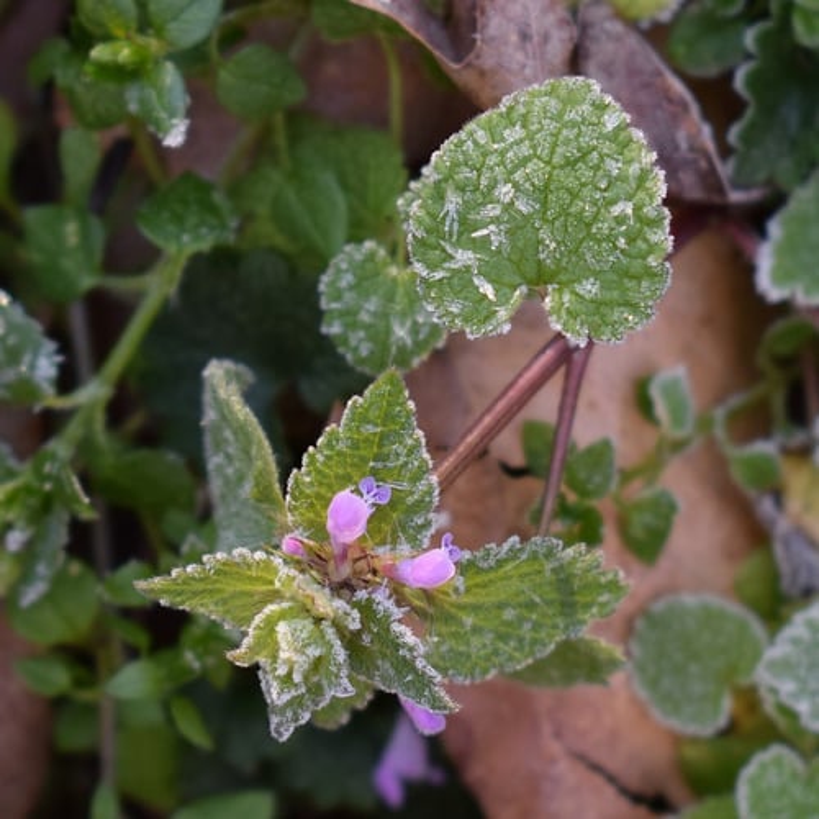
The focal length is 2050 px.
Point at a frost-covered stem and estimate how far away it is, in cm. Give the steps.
Pixel: (564, 431)
Opposite edges: (541, 534), (590, 341)
Apparent span = √((590 − 541)² + (534 − 341)²) = 199 px
True span ≈ 1.5 cm
Distance = focal length × true span / apparent span = 2050 × 1.5 / 199 = 15.5 cm
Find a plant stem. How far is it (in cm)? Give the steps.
Pixel: (125, 346)
Opposite edges: (66, 447), (180, 254)
Apparent span = √((180 − 66)² + (447 − 254)²) = 224 px
True span ≈ 1.9 cm
Distance = focal length × true span / apparent span = 2050 × 1.9 / 224 = 17.4 cm
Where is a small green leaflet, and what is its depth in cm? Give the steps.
Pixel: (541, 218)
Opposite edges: (410, 241), (662, 195)
Apparent span = √((662 − 410)² + (241 − 195)²) = 256 px
True span ≈ 1.8 cm
Distance = focal length × true span / apparent span = 2050 × 1.8 / 256 = 14.4 cm
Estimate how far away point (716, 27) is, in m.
0.177
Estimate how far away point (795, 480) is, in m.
0.191
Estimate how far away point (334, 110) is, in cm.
18.3
